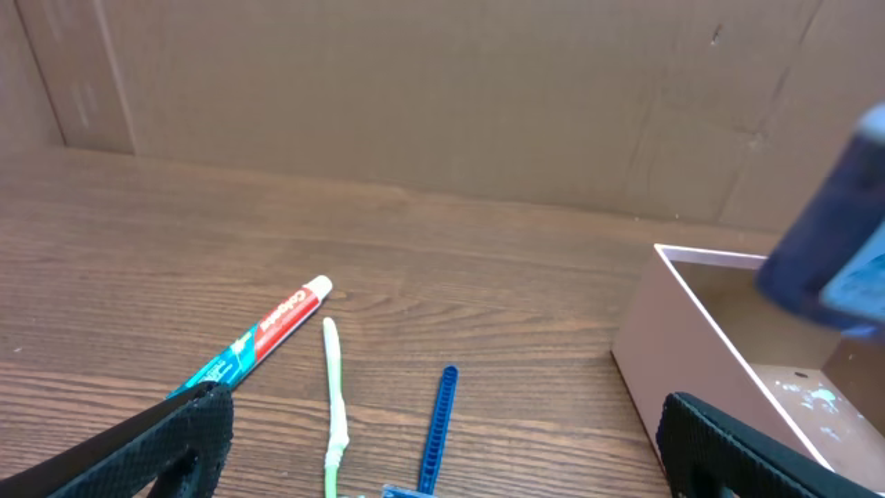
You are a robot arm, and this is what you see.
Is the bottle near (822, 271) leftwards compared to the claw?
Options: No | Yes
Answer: No
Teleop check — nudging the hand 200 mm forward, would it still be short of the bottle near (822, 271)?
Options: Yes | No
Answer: No
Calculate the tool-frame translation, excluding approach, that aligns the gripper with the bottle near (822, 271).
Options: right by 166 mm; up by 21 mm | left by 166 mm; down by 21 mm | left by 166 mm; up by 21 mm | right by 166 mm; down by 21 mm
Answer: right by 166 mm; down by 21 mm
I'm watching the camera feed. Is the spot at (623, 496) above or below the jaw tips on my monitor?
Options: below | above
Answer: below
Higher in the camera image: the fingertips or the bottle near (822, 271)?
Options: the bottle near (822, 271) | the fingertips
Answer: the bottle near (822, 271)
